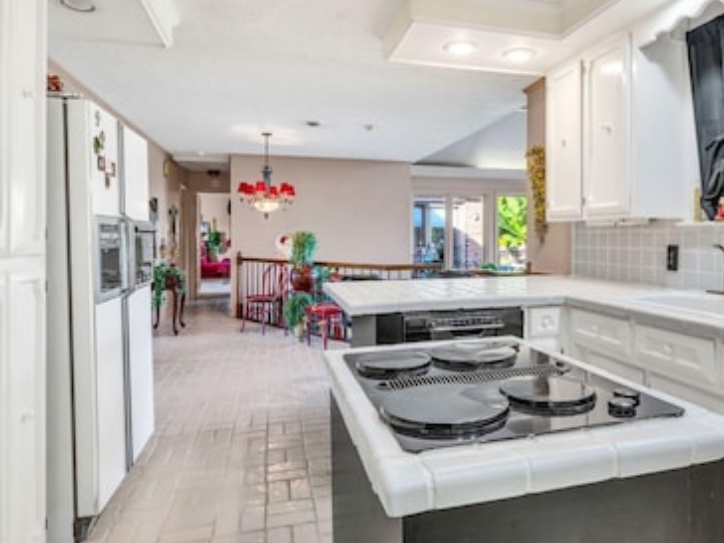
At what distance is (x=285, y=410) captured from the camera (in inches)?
164

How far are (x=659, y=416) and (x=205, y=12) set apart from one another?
127 inches

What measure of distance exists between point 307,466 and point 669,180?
2.44m

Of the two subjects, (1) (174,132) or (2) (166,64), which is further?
(1) (174,132)

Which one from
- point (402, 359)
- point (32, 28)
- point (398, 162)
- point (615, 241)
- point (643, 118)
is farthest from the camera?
point (398, 162)

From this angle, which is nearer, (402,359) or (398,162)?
(402,359)

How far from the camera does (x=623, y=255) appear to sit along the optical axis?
10.5 feet

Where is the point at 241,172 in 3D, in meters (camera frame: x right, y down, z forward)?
(-1.77, -1.54, 8.97)

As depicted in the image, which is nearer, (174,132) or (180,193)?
(174,132)

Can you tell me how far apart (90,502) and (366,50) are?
292 cm

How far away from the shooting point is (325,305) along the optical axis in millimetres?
6580

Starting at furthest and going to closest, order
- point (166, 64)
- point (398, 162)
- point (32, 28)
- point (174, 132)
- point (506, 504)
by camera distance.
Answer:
point (398, 162) > point (174, 132) > point (166, 64) > point (32, 28) > point (506, 504)

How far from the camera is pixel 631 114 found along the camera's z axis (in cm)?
266

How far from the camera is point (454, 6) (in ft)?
9.15

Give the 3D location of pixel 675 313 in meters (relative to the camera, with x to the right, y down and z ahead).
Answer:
(1.18, 0.16, 1.98)

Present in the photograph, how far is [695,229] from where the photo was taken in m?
2.62

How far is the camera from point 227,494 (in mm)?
2925

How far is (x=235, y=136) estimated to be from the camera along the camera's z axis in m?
7.30

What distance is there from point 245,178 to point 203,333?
8.86 ft

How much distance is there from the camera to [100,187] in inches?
102

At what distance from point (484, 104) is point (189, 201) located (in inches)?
287

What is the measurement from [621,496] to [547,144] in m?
3.06

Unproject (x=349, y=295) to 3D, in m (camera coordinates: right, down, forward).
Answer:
(-0.04, 0.11, 2.74)
